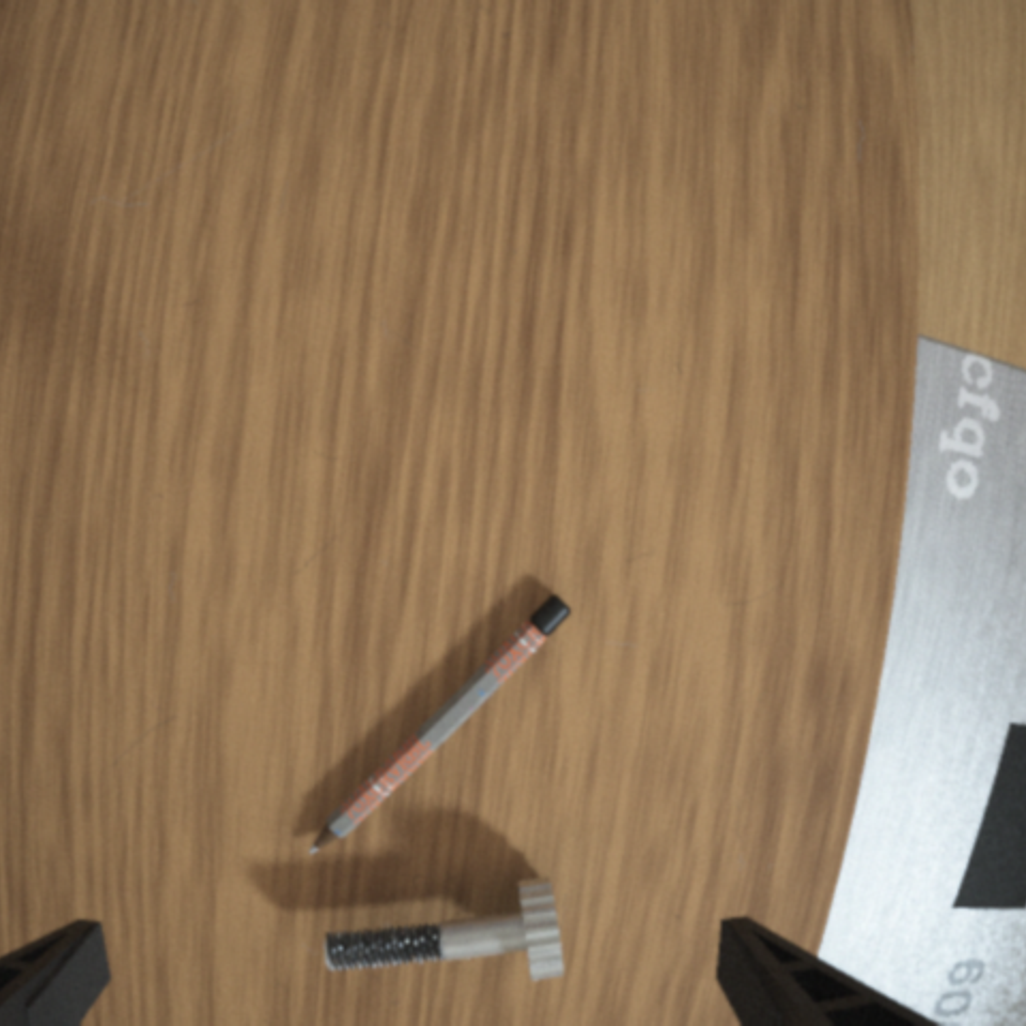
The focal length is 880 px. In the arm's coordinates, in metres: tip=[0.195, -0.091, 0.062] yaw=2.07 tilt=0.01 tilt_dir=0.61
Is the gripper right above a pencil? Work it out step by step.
Pencil: pixel (445, 721)
Where the gripper would land: (427, 763)
Gap right in the image: about 0.005 m
Gap up in the image: about 0.014 m
Image right, in the arm's axes = (cos(yaw), sin(yaw)) = (cos(2.07), sin(2.07)) = (-0.479, 0.878)
Image up, in the arm's axes = (-sin(yaw), cos(yaw)) = (-0.878, -0.479)
Move = gap right * image right + gap up * image up = 0.005 * (-0.479, 0.878) + 0.014 * (-0.878, -0.479) = (-0.015, -0.002) m
New position = tip + move = (0.195, -0.091) + (-0.015, -0.002) = (0.180, -0.093) m
Length of the move = sqrt((-0.015)^2 + (-0.002)^2) = 0.015 m
Lined up (within 0.02 m)? 0.015 < 0.02, so yes
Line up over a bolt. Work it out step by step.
Bolt: pixel (460, 937)
Where the gripper would land: (427, 763)
Gap right in the image: about 0.008 m
Gap up in the image: about -0.044 m
Image right, in the arm's axes = (cos(yaw), sin(yaw)) = (cos(2.07), sin(2.07)) = (-0.479, 0.878)
Image up, in the arm's axes = (-sin(yaw), cos(yaw)) = (-0.878, -0.479)
Move = gap right * image right + gap up * image up = 0.008 * (-0.479, 0.878) + (-0.044) * (-0.878, -0.479) = (0.035, 0.028) m
New position = tip + move = (0.195, -0.091) + (0.035, 0.028) = (0.230, -0.063) m
Length of the move = sqrt(0.035^2 + 0.028^2) = 0.045 m
Already lined up (within 0.02 m)? 0.045 >= 0.02, so no
